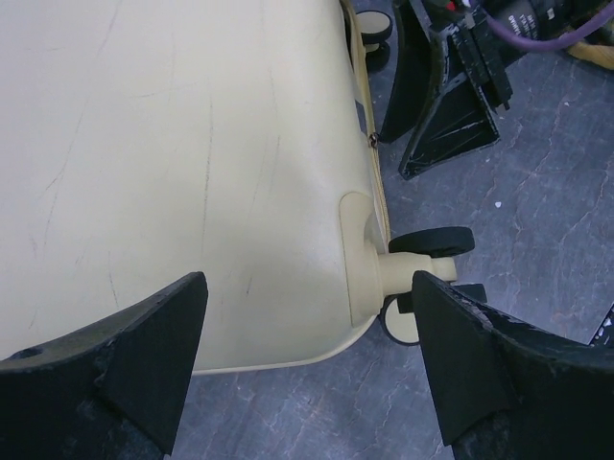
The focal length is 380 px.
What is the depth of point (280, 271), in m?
0.206
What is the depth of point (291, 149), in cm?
22.0
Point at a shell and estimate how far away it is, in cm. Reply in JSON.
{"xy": [192, 163], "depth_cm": 21.9}
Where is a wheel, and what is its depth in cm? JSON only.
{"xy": [432, 241], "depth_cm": 22.7}
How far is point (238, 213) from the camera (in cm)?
21.1
